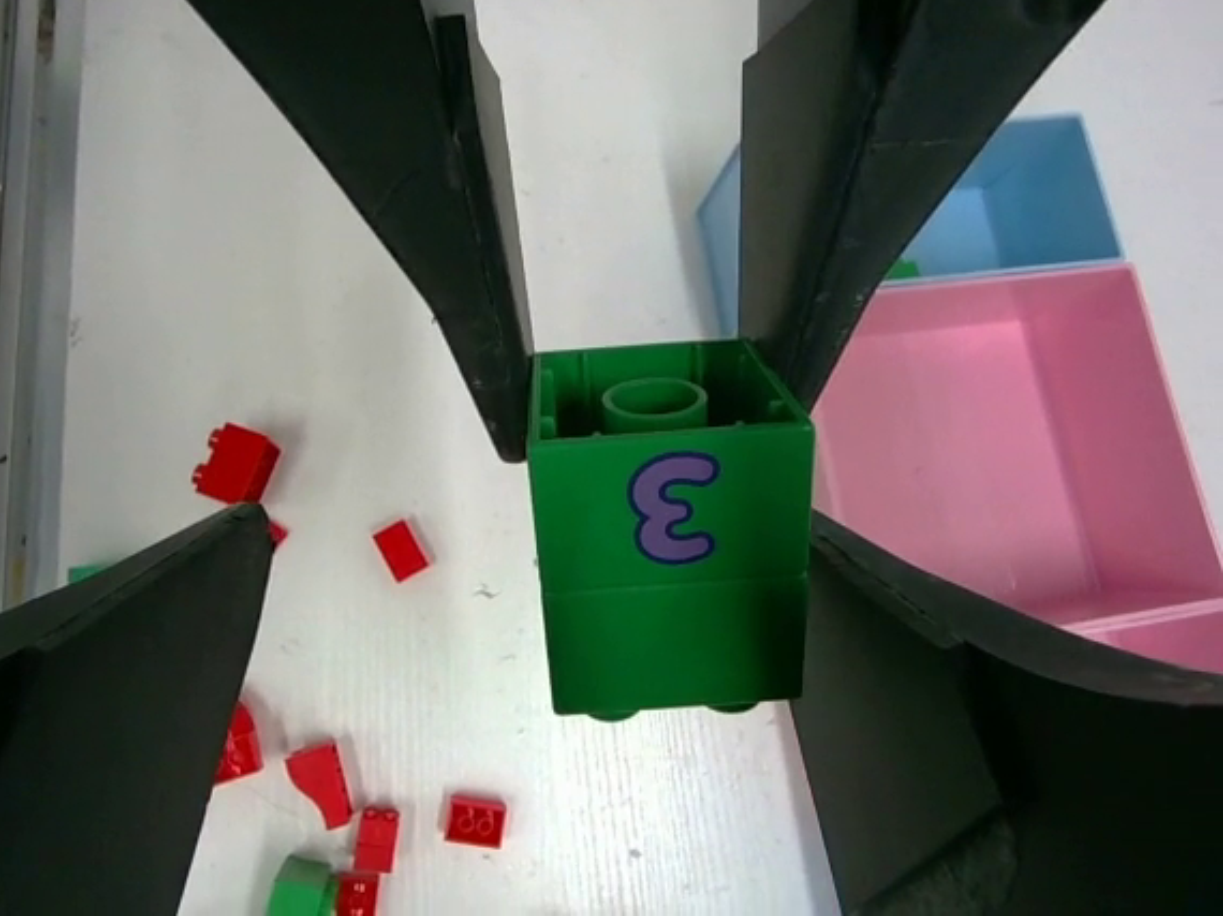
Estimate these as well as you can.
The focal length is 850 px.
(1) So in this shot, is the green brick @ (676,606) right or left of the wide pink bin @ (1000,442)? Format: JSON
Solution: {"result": "left"}
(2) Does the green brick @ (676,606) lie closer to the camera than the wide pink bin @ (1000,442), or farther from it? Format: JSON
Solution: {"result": "closer"}
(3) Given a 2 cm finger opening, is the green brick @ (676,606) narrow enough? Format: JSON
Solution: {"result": false}
